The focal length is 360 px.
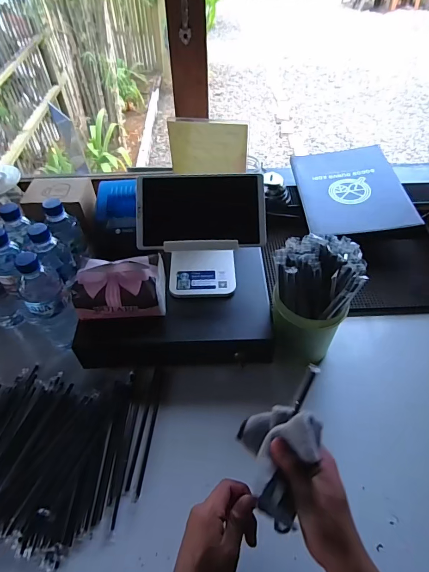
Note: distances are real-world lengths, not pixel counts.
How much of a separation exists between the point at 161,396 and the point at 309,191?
58.1cm

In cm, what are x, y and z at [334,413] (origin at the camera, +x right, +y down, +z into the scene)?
(19.2, 20.3, 59.2)

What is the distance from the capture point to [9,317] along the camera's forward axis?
2.320 feet

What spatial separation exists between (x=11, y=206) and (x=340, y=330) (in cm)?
64.6

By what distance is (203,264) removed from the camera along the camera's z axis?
68.5 cm

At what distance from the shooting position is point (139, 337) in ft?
2.156

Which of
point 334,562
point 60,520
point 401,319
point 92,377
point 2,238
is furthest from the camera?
point 401,319

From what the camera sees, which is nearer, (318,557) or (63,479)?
(318,557)

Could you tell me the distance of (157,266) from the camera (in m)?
0.592

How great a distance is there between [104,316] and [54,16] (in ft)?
8.294

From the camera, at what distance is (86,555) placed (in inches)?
19.01

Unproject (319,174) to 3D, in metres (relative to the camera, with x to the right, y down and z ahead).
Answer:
(0.265, -0.285, 0.899)

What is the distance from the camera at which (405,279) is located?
811 millimetres

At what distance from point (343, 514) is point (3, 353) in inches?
25.45

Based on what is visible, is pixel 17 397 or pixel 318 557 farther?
pixel 17 397

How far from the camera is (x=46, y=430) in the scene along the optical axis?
1.813 feet

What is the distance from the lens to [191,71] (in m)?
0.699

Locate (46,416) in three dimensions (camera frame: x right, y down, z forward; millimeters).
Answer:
(-261, 201, 567)

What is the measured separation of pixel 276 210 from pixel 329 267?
0.344 m

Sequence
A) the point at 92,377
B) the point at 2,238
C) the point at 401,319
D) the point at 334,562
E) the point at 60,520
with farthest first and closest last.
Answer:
1. the point at 401,319
2. the point at 92,377
3. the point at 2,238
4. the point at 60,520
5. the point at 334,562

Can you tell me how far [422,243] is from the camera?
2.697ft

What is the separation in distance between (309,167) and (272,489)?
0.763 metres
